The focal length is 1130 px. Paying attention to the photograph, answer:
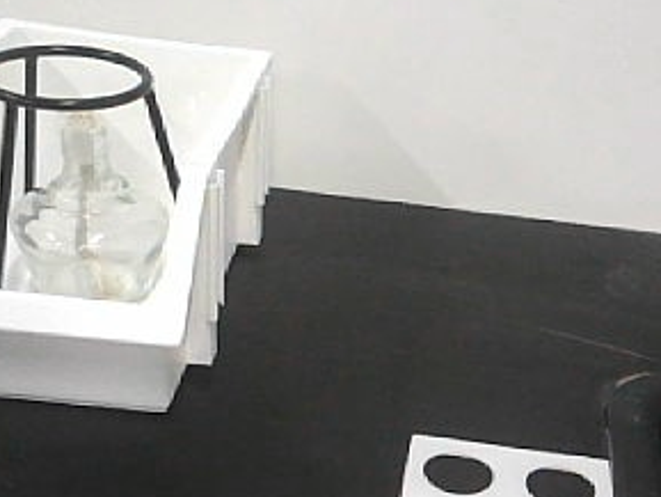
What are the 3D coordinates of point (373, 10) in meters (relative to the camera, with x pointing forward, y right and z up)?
(0.717, 0.027, 0.146)

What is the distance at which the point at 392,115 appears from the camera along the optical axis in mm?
747

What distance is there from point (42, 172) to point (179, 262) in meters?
0.128

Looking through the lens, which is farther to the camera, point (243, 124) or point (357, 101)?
point (357, 101)

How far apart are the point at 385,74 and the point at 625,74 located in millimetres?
152

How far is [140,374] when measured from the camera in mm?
531

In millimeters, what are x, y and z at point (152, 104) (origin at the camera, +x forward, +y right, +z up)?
(580, -86, 70)

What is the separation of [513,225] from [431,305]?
0.426ft

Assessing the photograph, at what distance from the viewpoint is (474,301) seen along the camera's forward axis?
0.657 meters

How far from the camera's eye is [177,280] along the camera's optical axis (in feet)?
1.656

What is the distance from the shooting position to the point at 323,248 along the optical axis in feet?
2.310

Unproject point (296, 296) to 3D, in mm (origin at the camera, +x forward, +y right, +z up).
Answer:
(649, -19, -27)

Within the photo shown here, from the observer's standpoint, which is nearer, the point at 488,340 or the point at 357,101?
the point at 488,340

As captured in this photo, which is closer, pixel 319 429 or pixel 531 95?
pixel 319 429

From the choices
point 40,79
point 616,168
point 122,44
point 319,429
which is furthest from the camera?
point 616,168

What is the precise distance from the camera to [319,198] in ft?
2.520

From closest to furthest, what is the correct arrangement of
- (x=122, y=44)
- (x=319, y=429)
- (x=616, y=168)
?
(x=319, y=429) < (x=122, y=44) < (x=616, y=168)

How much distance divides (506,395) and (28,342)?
8.98 inches

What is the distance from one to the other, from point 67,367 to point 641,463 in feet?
0.882

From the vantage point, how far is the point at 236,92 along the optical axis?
2.015 ft

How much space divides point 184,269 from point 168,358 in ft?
0.152

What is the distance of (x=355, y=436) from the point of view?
53.5 cm

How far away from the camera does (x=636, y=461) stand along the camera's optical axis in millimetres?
524
